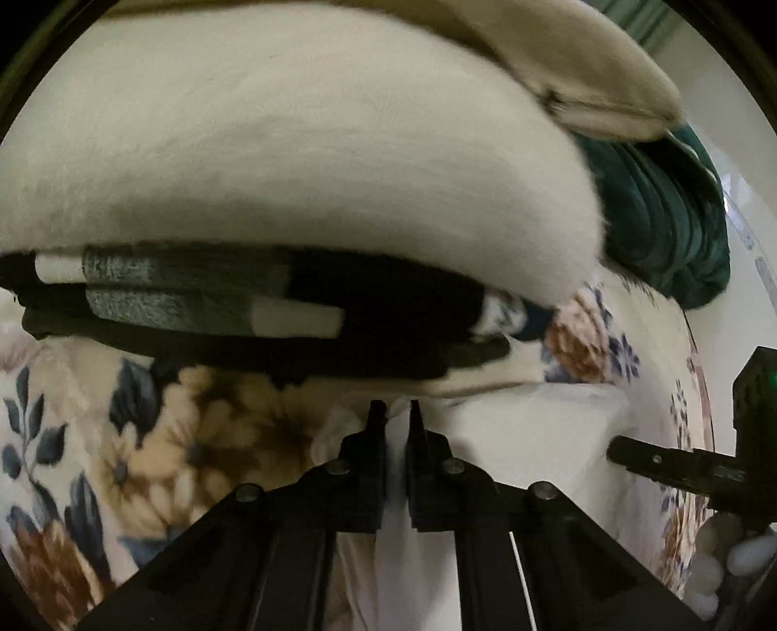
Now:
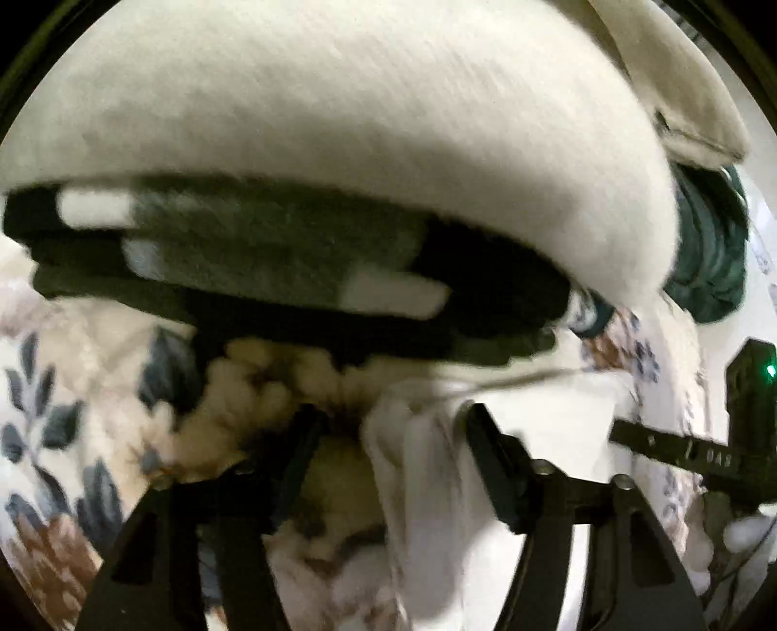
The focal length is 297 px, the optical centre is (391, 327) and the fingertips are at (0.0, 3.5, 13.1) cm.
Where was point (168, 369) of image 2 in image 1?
[132, 393]
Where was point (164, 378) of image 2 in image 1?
[129, 402]
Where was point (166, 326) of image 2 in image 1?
[130, 357]
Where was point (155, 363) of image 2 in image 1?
[122, 389]
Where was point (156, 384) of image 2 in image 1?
[123, 407]
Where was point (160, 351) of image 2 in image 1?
[125, 378]
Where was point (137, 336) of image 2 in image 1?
[108, 367]
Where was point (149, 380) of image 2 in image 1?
[117, 404]
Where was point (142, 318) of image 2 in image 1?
[111, 351]
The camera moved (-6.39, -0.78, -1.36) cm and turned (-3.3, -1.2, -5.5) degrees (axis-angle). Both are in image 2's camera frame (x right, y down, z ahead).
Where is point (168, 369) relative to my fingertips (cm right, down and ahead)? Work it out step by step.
Same point in image 1: (132, 393)
Lens distortion: too large to triangulate
Depth by eye ~ 13.7 cm
Right of the camera ~ -13.1 cm
Down from the camera ~ 2.4 cm
Offset = (right, down, depth) - fingertips = (-13.1, 2.4, 13.7) - (0.0, 3.5, 13.1) = (-13.1, -1.1, 0.6) cm
Between the fingers? no
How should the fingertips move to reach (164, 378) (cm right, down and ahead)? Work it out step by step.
Same point in image 1: (129, 402)
Lens distortion: too large to triangulate
Depth by eye ~ 13.5 cm
Right of the camera ~ -13.3 cm
Down from the camera ~ 3.0 cm
Offset = (right, down, depth) - fingertips = (-13.3, 3.0, 13.5) - (0.0, 3.5, 13.1) = (-13.3, -0.5, 0.4) cm
Between the fingers? no
